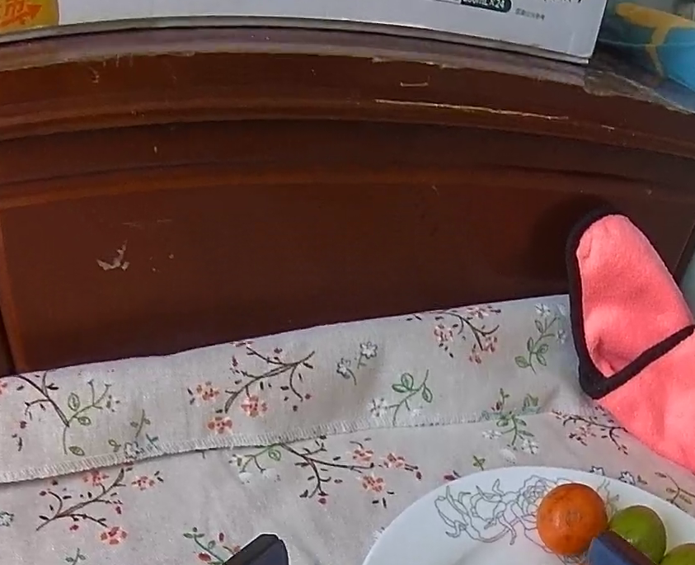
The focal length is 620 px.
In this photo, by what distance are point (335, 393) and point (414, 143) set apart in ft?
0.418

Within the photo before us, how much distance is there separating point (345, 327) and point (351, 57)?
5.25 inches

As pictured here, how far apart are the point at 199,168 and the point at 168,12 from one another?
0.082 metres

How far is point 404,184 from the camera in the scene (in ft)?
0.990

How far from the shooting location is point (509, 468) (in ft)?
0.901

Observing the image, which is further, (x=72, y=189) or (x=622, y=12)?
(x=622, y=12)

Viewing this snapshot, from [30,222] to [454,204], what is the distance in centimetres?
20.9

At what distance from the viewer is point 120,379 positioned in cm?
26.9

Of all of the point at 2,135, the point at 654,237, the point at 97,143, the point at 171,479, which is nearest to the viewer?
the point at 2,135

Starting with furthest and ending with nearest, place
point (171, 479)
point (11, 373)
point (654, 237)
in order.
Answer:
1. point (654, 237)
2. point (11, 373)
3. point (171, 479)

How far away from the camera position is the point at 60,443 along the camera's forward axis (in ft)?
0.838

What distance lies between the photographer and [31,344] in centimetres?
28.1

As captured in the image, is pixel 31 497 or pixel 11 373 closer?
pixel 31 497

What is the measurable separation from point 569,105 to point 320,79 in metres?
0.126

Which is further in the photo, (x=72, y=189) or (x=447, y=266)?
(x=447, y=266)

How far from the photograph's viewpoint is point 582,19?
333mm

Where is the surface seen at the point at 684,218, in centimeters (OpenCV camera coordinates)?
(22.9, -5.3, 38.0)

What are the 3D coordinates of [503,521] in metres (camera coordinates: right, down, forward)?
(0.068, 0.105, 0.251)

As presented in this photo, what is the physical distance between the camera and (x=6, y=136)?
216 mm

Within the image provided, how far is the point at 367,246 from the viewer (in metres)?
0.315

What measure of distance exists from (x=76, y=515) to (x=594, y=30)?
386 millimetres

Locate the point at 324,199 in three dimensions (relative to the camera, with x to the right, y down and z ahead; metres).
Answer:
(-0.012, -0.040, 0.293)

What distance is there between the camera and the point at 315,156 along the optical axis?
27.9 cm
